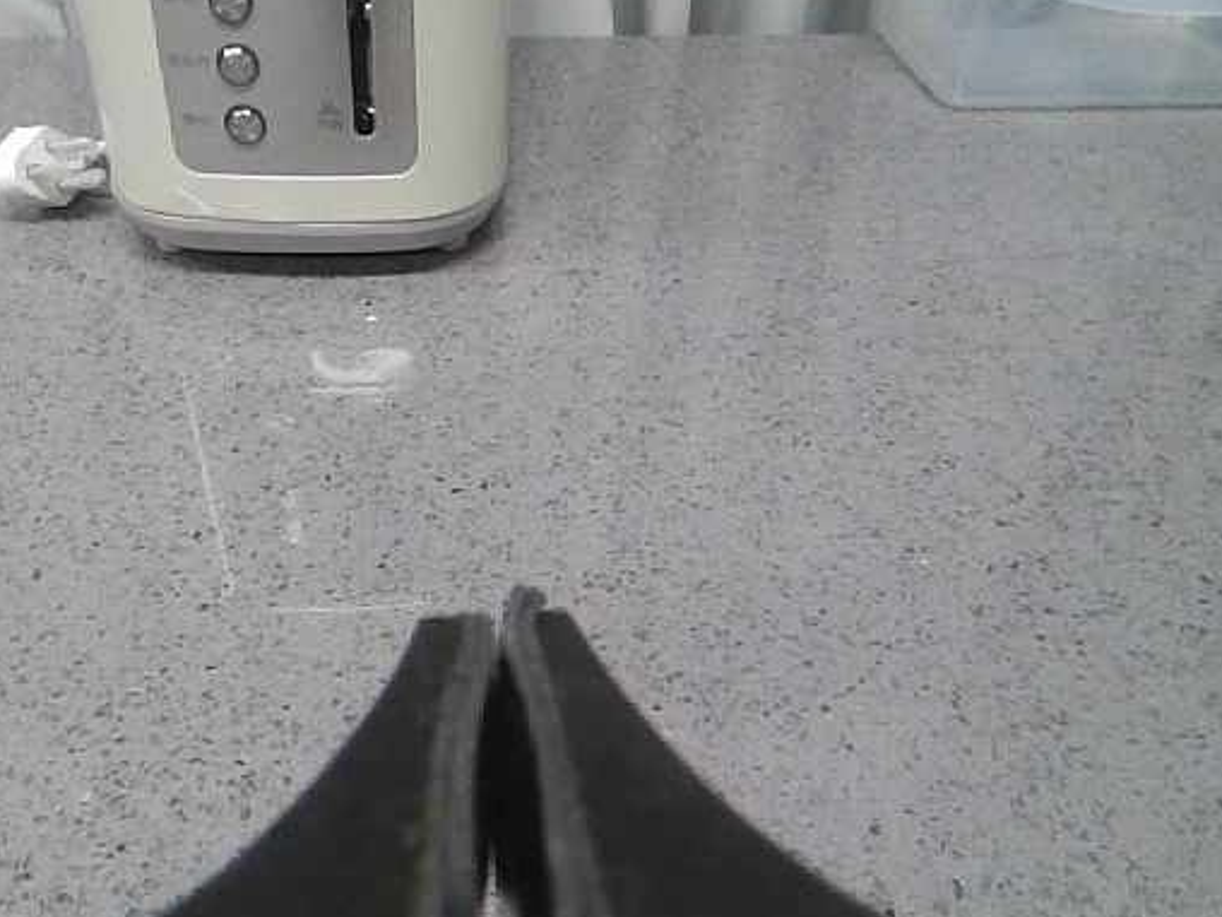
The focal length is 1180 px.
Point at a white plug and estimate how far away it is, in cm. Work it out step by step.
Location: (39, 169)
Opposite edges: (46, 128), (46, 205)
Size in pixels = 205 − 128 = 77 px
Real size ≈ 3.1 cm
Distance from the camera = focal length × real size / size in pixels = 1180 × 3.1 / 77 = 47.5 cm
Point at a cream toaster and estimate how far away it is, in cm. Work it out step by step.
Location: (294, 51)
Opposite edges: (92, 73), (506, 73)
Size in pixels = 506 − 92 = 414 px
Real size ≈ 14.2 cm
Distance from the camera = focal length × real size / size in pixels = 1180 × 14.2 / 414 = 40.5 cm
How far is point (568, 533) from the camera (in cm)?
33.8
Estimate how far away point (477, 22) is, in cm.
39.6
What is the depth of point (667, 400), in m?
0.389
